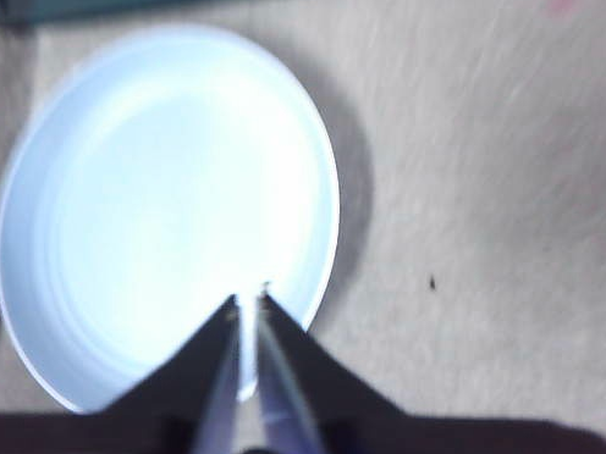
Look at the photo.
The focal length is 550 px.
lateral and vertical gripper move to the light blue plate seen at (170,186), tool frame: Left: 4 cm; down: 3 cm.
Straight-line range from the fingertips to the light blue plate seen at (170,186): 19 cm.
